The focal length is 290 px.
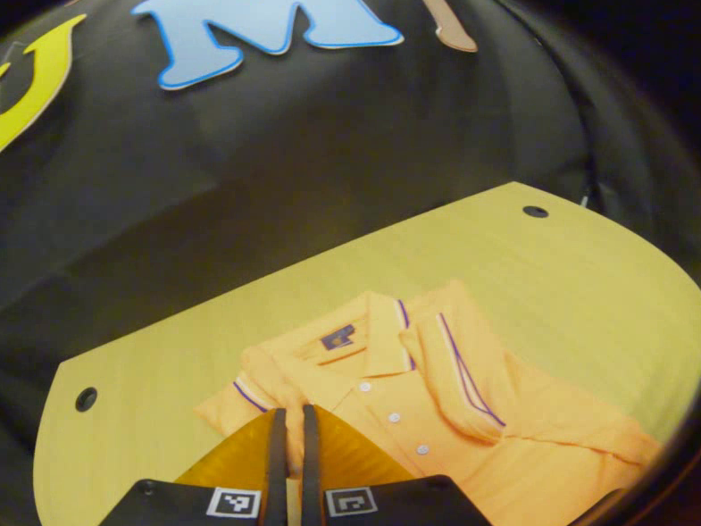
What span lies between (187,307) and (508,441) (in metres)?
0.504

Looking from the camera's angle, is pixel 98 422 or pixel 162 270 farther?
pixel 162 270

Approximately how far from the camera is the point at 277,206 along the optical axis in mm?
424

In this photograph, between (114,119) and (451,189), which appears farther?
(451,189)

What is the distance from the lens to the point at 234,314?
382 millimetres

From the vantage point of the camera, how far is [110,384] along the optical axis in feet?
0.888

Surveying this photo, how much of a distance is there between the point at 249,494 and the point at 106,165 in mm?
455

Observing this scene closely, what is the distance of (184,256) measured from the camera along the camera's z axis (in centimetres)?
39.3

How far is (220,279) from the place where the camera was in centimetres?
43.7

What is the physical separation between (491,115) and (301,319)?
59.7 centimetres

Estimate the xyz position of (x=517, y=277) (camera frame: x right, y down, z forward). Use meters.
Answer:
(0.231, 0.015, 0.344)

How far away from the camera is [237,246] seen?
42.6 centimetres

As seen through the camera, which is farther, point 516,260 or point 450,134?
point 450,134

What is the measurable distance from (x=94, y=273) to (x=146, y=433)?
1.019ft

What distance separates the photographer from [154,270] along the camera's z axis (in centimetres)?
37.9

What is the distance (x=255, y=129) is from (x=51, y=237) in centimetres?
38.6

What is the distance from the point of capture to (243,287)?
1.445ft

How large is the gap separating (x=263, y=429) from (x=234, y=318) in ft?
0.989

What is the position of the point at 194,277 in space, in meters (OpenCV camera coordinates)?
(-0.254, 0.023, 0.415)

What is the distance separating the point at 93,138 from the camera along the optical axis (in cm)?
24.5

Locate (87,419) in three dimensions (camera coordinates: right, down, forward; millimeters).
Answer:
(-358, 245, 208)
